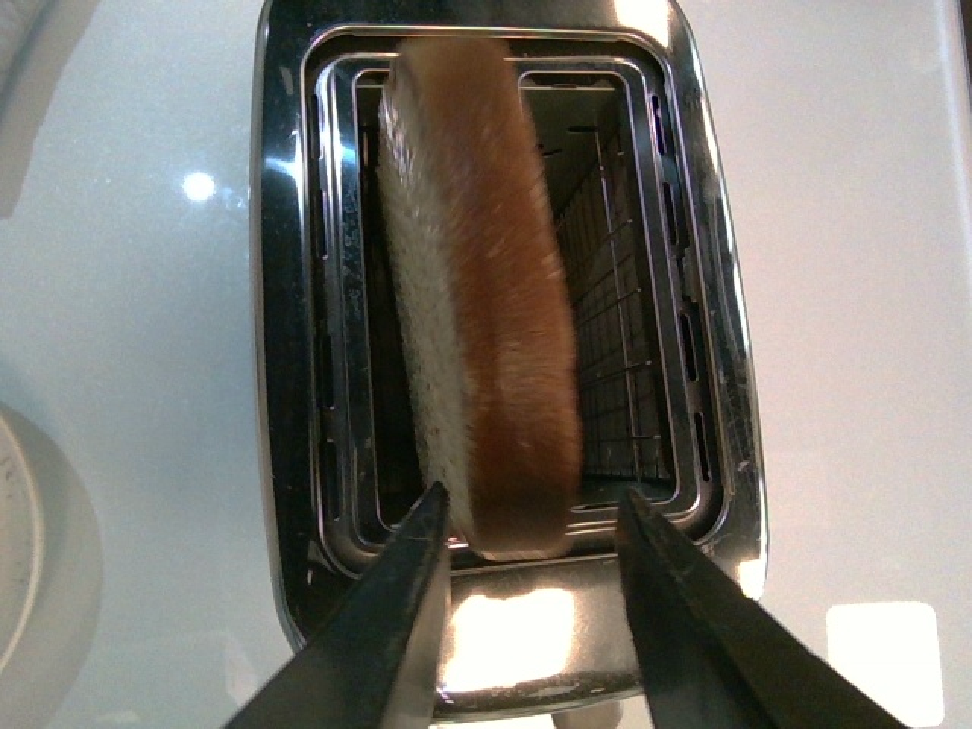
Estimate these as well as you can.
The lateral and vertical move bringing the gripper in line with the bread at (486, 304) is 0.008 metres to the left and 0.026 metres up.
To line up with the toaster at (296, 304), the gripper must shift left.
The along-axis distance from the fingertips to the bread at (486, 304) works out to 0.023 metres.
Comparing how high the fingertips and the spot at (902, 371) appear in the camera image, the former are lower.
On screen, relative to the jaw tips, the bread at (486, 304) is higher.
